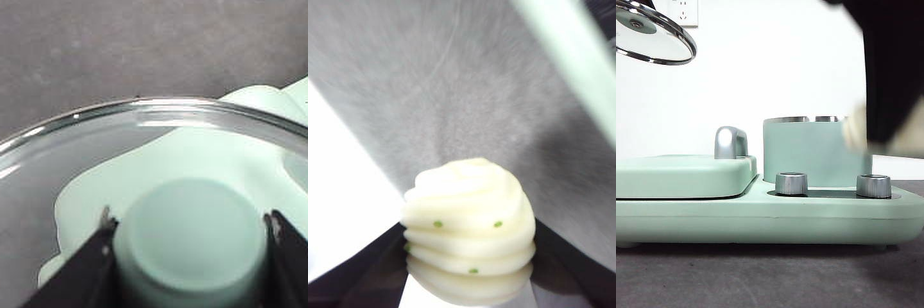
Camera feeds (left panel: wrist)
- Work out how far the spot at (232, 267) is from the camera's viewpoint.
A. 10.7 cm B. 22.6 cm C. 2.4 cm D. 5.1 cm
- A.
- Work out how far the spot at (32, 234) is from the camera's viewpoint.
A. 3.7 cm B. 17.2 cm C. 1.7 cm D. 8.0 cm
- B.
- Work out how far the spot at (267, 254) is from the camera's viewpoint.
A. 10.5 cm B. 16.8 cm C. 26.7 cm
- A.
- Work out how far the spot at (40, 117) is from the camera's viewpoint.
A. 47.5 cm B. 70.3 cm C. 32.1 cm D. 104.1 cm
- A.
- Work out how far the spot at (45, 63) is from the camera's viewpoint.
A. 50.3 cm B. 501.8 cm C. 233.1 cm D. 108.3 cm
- A.
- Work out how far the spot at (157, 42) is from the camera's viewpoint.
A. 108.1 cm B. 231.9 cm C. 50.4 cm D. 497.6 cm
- C.
